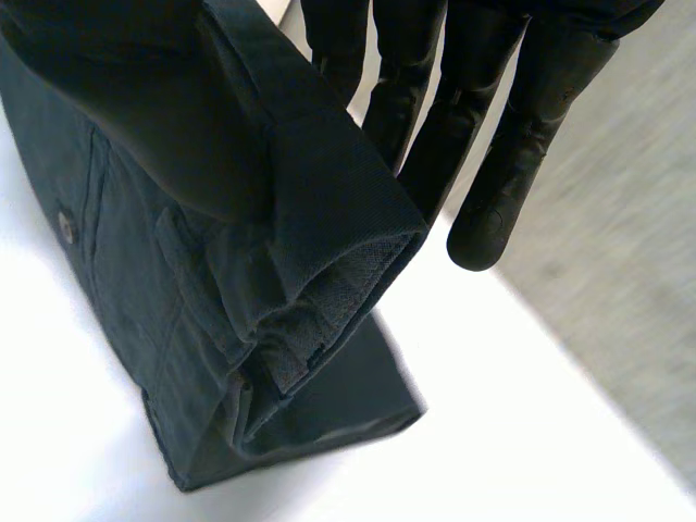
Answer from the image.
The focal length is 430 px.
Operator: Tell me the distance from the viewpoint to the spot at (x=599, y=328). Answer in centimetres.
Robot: 63.3 cm
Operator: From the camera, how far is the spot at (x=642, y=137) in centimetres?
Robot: 57.7 cm
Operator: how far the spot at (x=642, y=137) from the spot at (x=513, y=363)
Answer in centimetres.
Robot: 35.4 cm
